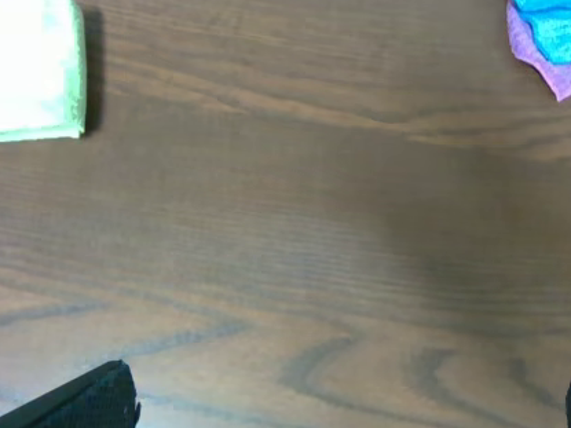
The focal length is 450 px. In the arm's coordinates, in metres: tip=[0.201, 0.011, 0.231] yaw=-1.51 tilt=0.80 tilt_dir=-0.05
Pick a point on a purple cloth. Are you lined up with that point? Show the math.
Purple cloth: at (567, 79)
Where the gripper would land, going straight down: (307, 403)
Gap right in the picture ≈ 0.242 m
Gap up in the picture ≈ 0.301 m
Picture right, in the arm's axes = (cos(yaw), sin(yaw)) = (cos(-1.51), sin(-1.51)) = (0.061, -0.998)
Picture up, in the arm's axes = (-sin(yaw), cos(yaw)) = (0.998, 0.061)
Move = gap right × picture right + gap up × picture up = 0.242 × (0.061, -0.998) + 0.301 × (0.998, 0.061) = (0.315, -0.223) m
Goal = tip + move = (0.201, 0.011) + (0.315, -0.223) = (0.516, -0.212) m
Distance to move = √(0.315² + (-0.223)²) = 0.386 m
Lined up (within 0.02 m)? 0.386 ≥ 0.02, so no
